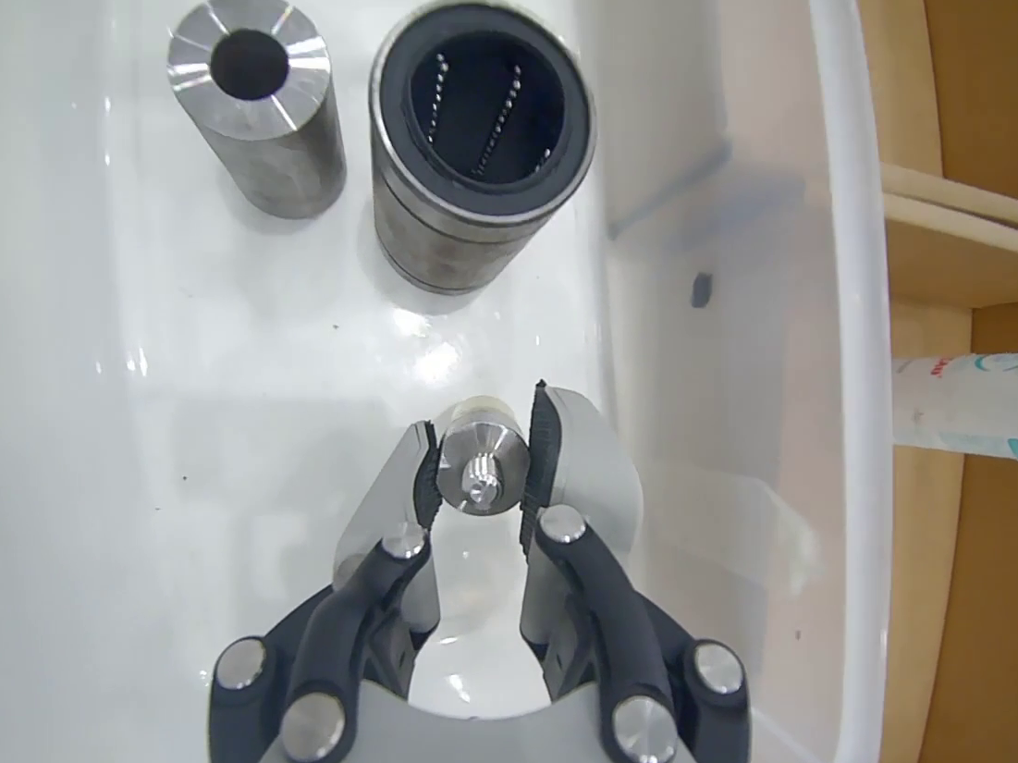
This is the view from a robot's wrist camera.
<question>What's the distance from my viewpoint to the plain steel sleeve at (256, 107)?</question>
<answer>10.3 centimeters</answer>
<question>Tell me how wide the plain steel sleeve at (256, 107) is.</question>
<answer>3.7 centimeters</answer>
